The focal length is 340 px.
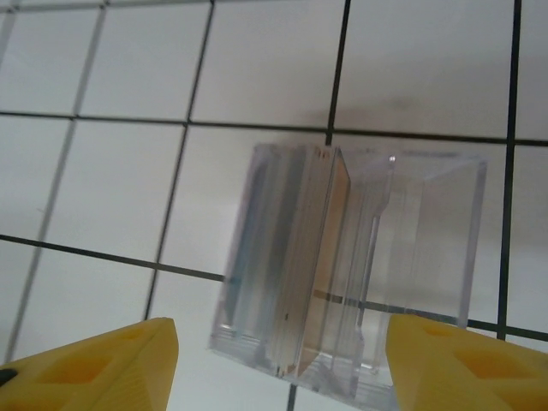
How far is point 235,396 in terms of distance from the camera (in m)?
0.19

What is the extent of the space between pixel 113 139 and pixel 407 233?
213mm

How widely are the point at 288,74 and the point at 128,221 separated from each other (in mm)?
148

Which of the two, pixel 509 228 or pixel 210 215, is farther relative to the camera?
pixel 210 215

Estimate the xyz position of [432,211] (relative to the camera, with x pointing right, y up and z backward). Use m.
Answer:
(0.088, -0.002, -0.187)

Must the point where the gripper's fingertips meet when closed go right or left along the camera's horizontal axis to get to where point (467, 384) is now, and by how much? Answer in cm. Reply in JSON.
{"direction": "right", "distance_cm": 3.1}

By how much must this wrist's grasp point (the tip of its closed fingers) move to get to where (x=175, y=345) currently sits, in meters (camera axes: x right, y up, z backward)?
(-0.029, -0.003, 0.000)

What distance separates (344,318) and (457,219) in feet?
0.27

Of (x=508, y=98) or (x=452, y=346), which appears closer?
(x=452, y=346)

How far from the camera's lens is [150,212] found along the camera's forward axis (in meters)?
0.23

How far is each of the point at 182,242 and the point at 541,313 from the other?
0.661 ft

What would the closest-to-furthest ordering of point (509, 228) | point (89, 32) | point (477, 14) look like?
point (509, 228) → point (477, 14) → point (89, 32)

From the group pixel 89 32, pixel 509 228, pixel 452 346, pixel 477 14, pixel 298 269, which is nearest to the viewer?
pixel 452 346

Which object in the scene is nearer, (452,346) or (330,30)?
(452,346)

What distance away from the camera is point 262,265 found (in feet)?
0.47

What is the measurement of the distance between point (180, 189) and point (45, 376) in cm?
17.1

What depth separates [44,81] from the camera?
27.8 centimetres

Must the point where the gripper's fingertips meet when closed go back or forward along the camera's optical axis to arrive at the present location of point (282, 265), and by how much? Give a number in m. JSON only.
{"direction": "forward", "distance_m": 0.045}

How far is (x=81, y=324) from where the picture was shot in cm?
22.6

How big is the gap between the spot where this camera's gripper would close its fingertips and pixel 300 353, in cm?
3.8

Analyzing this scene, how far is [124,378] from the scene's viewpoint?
0.06 m

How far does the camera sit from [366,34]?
0.22m

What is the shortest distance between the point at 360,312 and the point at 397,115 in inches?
4.64

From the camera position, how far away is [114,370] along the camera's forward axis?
64mm

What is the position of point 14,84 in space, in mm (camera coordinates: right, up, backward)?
(-221, 106, -286)

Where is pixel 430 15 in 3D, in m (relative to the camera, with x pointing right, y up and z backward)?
(0.098, 0.121, -0.209)

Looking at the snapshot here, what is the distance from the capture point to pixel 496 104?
19.0cm
